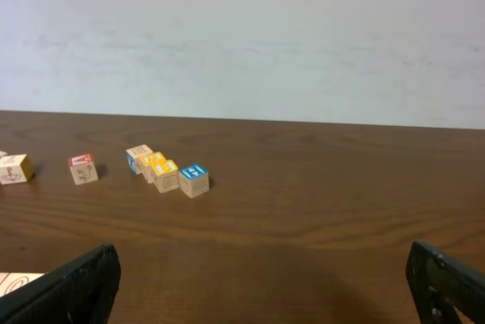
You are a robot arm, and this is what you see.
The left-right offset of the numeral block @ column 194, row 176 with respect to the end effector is 82 mm left.
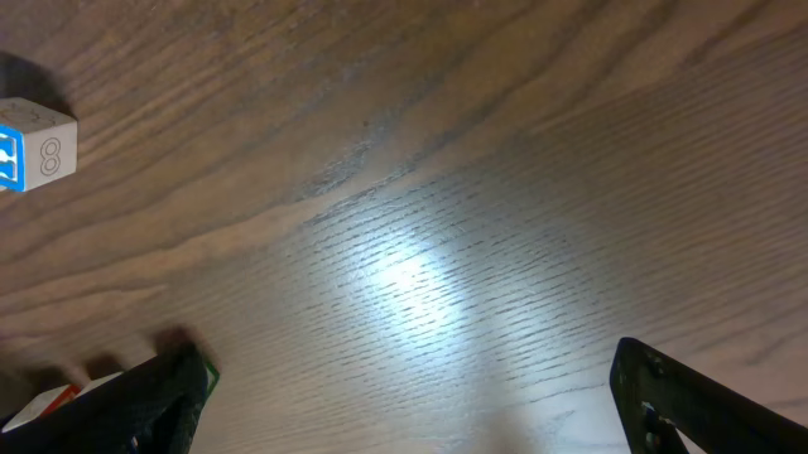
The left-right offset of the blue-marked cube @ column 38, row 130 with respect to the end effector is 160 mm left.
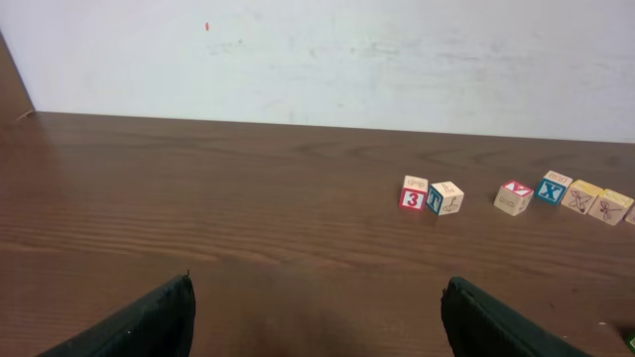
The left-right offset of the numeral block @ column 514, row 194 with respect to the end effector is 241 mm right.
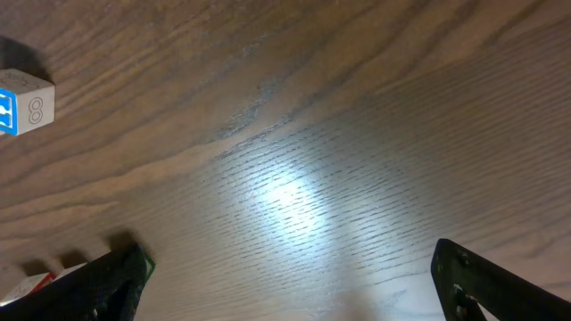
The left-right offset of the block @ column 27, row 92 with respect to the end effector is 162 mm left.
